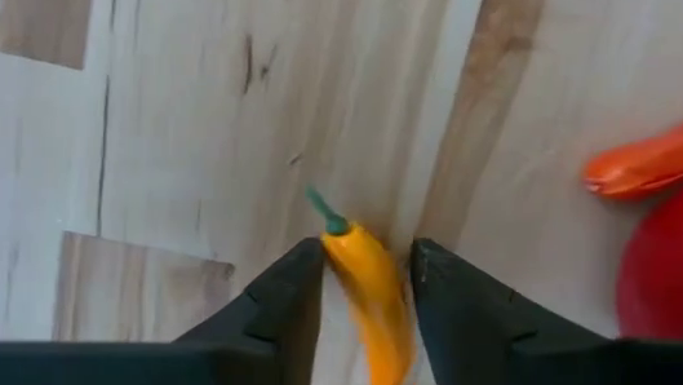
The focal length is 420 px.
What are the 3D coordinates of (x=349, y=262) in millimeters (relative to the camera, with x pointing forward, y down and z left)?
(103, 17, -2)

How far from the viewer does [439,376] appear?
0.286ft

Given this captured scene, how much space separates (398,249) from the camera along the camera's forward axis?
0.111 meters

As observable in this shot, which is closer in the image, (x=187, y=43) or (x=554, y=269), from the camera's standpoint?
(x=187, y=43)

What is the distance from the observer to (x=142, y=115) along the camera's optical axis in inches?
3.84

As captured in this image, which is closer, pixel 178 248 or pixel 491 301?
pixel 491 301

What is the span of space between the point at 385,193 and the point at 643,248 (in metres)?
0.061

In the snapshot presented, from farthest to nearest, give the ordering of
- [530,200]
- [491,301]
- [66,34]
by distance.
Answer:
[530,200] > [66,34] > [491,301]

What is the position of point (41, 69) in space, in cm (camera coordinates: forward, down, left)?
(9.3, -2.8, 6.8)

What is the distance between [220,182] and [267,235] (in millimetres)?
18

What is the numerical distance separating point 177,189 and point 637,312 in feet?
0.369

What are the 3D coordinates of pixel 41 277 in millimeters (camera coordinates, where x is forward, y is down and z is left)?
(103, 21, 76)

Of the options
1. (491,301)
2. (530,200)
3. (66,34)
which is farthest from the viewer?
(530,200)

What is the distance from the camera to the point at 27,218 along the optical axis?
0.328ft

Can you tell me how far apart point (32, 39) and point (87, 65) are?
1.3cm

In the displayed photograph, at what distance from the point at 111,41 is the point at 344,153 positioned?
0.059m

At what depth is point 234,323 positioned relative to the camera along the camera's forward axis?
0.062m

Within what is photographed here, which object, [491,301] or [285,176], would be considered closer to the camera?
[491,301]

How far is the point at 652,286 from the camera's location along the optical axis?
92mm

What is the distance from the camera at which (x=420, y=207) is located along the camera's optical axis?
109mm

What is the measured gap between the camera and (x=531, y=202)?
112 millimetres

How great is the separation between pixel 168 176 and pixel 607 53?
11.4cm

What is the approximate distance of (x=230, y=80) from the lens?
0.098 metres
